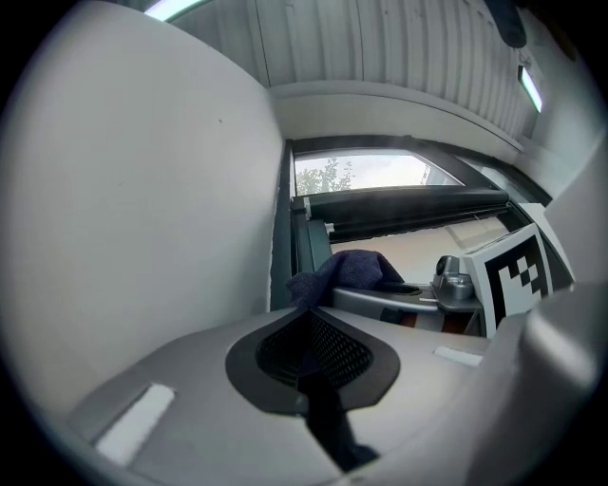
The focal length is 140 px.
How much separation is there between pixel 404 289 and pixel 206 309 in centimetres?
17.8

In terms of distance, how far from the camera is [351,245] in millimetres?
326

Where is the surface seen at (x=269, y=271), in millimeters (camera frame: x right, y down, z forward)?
(-53, 46, 203)

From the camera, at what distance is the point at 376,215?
0.27 metres

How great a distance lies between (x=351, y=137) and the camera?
2.906 ft

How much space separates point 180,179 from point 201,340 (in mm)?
88

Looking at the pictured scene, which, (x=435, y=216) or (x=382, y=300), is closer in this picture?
(x=382, y=300)

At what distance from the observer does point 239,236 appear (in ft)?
0.45

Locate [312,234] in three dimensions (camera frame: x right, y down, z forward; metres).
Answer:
(0.011, -0.010, 0.244)

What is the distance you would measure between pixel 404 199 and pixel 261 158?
1.019 feet

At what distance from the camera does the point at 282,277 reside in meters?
0.19

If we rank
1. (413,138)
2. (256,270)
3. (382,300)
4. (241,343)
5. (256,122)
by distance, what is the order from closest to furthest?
(241,343) → (382,300) → (256,270) → (256,122) → (413,138)

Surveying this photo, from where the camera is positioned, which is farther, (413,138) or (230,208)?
(413,138)

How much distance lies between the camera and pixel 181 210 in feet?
0.21

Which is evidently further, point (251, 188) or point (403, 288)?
point (251, 188)

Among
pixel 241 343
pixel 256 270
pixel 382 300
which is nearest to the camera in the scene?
pixel 241 343

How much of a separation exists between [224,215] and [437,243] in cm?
45.6

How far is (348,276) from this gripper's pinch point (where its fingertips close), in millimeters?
48

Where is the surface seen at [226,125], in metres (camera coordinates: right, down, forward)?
(-0.084, -0.122, 0.115)

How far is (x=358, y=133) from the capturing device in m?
0.86

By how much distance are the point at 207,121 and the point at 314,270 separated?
0.20m

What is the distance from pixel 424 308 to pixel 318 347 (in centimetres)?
8.0

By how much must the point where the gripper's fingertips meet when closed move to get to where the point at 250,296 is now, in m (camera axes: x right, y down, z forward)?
(-0.064, 0.003, 0.024)

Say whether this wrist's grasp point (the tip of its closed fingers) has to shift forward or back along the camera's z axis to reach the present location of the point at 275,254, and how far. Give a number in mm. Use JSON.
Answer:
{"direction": "forward", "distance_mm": 110}

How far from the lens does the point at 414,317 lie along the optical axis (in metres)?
0.08

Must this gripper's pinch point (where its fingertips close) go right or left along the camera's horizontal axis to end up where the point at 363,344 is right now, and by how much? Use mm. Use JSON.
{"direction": "right", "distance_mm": 20}

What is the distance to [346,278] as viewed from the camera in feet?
0.45
